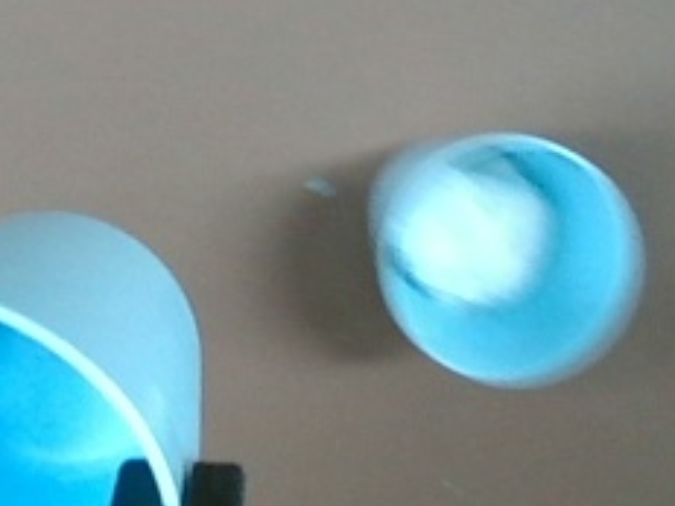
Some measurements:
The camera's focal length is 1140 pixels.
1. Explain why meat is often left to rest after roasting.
Resting lets the juices settle back through the meat, so less runs out when it is cut.
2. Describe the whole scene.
Two light blue, cup-like containers are on a plain brownish surface. The one on the right has something whitish inside, while the one on the left is partly cut off by the edge of the photo, with dark gripper tips at its rim. The picture is slightly blurry.
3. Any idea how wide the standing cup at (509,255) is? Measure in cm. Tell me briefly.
The standing cup at (509,255): about 8.8 centimeters.
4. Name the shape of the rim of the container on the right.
Round, like a circle
